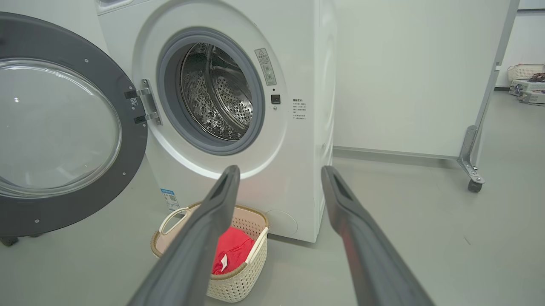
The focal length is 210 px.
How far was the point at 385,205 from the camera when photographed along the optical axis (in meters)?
0.827

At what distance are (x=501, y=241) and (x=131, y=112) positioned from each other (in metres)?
1.178

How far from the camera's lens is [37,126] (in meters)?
0.401

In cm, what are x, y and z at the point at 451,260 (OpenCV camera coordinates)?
(52.4, 27.3, 58.4)

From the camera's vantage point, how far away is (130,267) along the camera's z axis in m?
0.654

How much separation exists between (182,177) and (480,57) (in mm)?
1192

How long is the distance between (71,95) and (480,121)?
138.1 centimetres

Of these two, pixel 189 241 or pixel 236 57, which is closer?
pixel 189 241

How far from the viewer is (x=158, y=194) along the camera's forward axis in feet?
3.360

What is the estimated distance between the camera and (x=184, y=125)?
0.667m

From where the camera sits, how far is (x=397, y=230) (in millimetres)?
707

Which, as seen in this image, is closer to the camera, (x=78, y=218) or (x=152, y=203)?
(x=78, y=218)

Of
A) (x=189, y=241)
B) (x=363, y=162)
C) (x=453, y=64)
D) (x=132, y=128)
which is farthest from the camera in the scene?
(x=363, y=162)

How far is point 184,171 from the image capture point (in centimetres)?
69.1

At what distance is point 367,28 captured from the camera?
847mm

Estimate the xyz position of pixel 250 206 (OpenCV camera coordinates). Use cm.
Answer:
(-6.8, 12.4, 66.8)

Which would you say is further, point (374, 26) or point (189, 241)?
point (374, 26)

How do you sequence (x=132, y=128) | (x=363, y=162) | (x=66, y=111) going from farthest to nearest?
(x=363, y=162), (x=132, y=128), (x=66, y=111)

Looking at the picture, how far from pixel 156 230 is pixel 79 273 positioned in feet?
0.831

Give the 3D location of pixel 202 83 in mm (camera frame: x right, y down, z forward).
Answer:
(-231, -284, 703)

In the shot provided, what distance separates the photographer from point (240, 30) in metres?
0.450

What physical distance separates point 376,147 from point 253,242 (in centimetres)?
82.2

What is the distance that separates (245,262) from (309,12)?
52.9 cm
